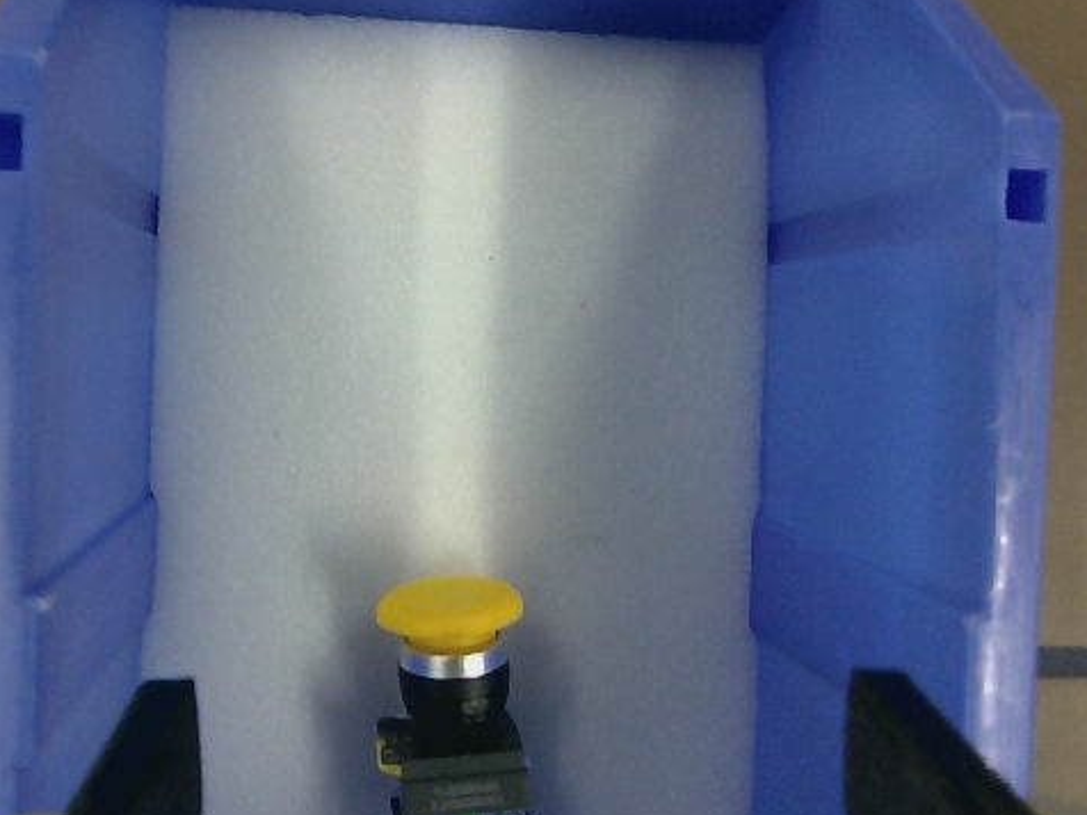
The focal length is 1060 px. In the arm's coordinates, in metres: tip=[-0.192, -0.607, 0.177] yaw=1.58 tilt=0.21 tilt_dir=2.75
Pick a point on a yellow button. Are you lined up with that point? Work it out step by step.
Yellow button: pixel (446, 615)
Where the gripper would land: (442, 564)
Gap right in the image ≈ -0.001 m
Gap up in the image ≈ -0.009 m
Image right, in the arm's axes = (cos(yaw), sin(yaw)) = (cos(1.58), sin(1.58)) = (-0.009, 1.000)
Image up, in the arm's axes = (-sin(yaw), cos(yaw)) = (-1.000, -0.009)
Move = gap right × image right + gap up × image up = -0.001 × (-0.009, 1.000) + (-0.009) × (-1.000, -0.009) = (0.009, -0.001) m
New position = tip + move = (-0.192, -0.607) + (0.009, -0.001) = (-0.183, -0.608) m
Distance to move = √(0.009² + (-0.001)²) = 0.009 m
Lined up (within 0.02 m)? 0.009 < 0.02, so yes
